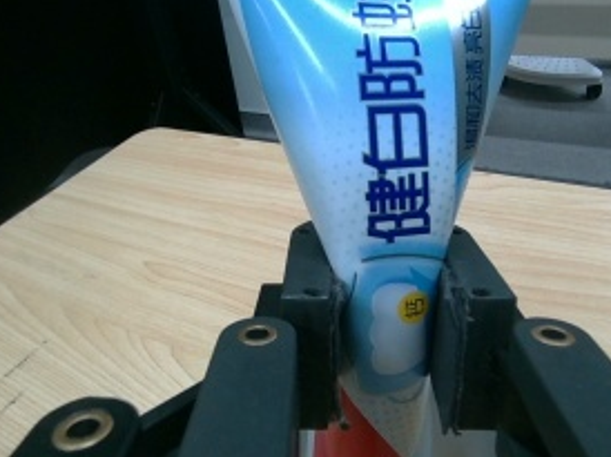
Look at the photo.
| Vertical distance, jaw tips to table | 14.5 centimeters |
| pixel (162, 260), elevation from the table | 0.0 centimeters |
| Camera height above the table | 22.1 centimeters |
